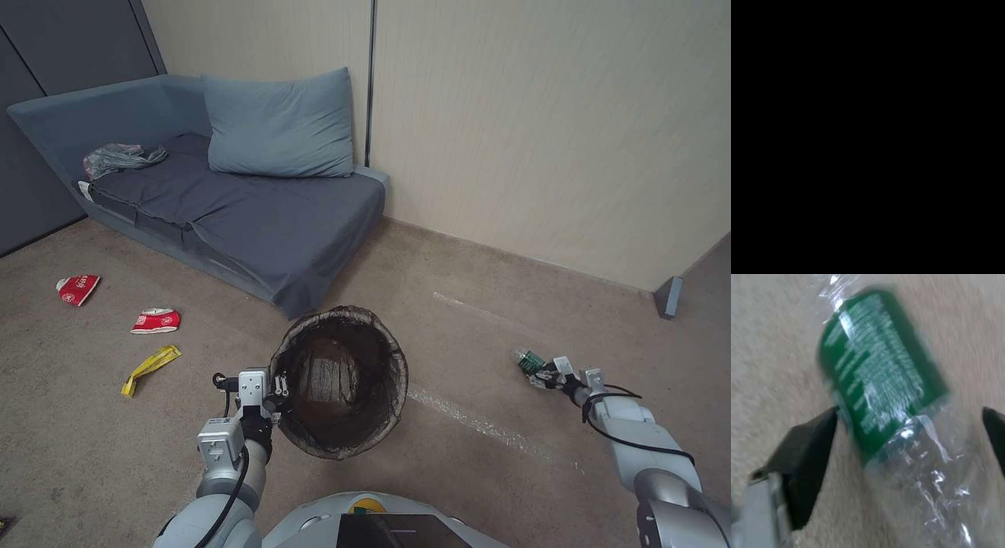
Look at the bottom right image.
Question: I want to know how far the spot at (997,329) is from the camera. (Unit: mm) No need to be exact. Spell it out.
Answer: one hundred sixty-two millimetres

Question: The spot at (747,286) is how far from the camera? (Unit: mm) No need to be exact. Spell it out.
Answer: one hundred seventy-nine millimetres

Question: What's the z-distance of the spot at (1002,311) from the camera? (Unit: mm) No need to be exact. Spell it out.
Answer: one hundred sixty-six millimetres

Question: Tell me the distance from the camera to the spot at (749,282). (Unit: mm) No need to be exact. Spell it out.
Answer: one hundred eighty millimetres

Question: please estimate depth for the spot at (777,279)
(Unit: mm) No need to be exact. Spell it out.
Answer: one hundred eighty millimetres

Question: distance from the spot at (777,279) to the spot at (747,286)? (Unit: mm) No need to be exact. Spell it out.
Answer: twenty-three millimetres

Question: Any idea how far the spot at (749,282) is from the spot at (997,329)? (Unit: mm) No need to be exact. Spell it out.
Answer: two hundred four millimetres

